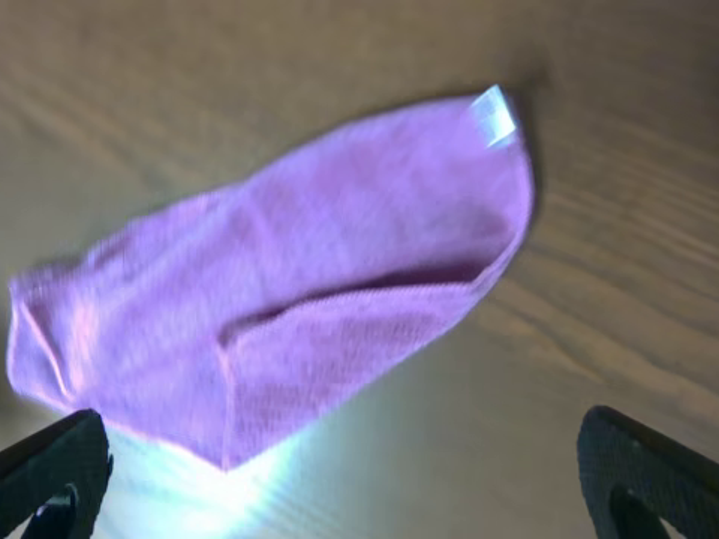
Give your best guess for how wide the cloth at (265, 292) is.
~0.15 m.

I want to know how far the small white tag is from the camera.
~0.25 m.

Range to the cloth at (265, 292)?
~0.29 m.

